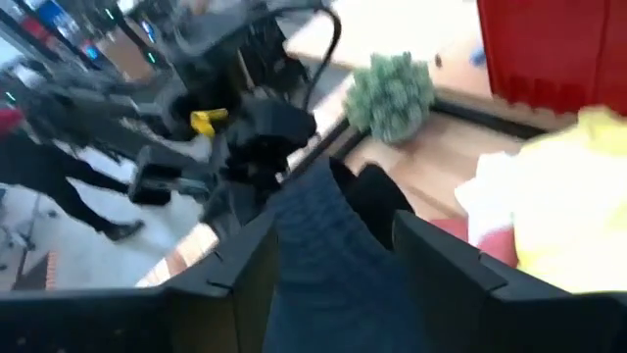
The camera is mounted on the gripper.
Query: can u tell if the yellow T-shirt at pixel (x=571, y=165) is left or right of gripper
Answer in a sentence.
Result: The yellow T-shirt at pixel (x=571, y=165) is positioned to the gripper's right.
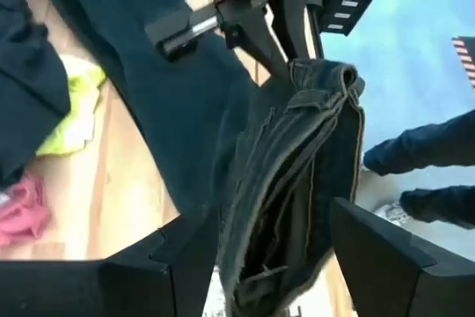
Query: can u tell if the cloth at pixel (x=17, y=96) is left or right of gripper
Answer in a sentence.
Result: The cloth at pixel (x=17, y=96) is positioned to the gripper's left.
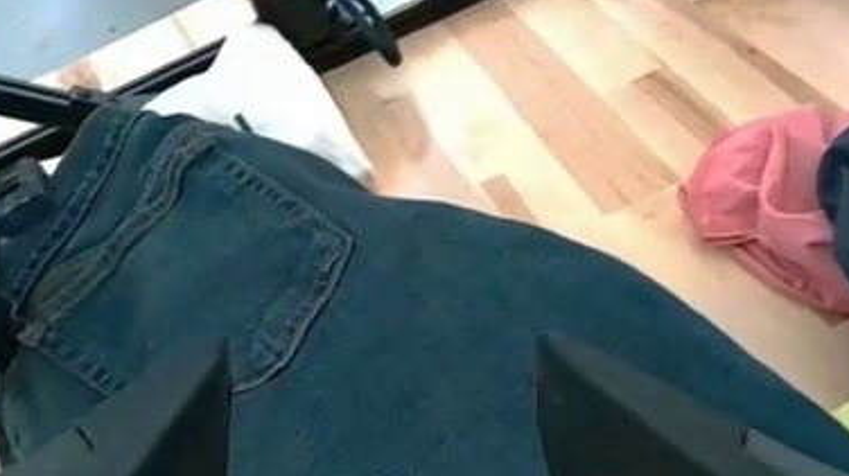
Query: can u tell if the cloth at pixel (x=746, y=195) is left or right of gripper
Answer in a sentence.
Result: The cloth at pixel (x=746, y=195) is positioned to the gripper's right.
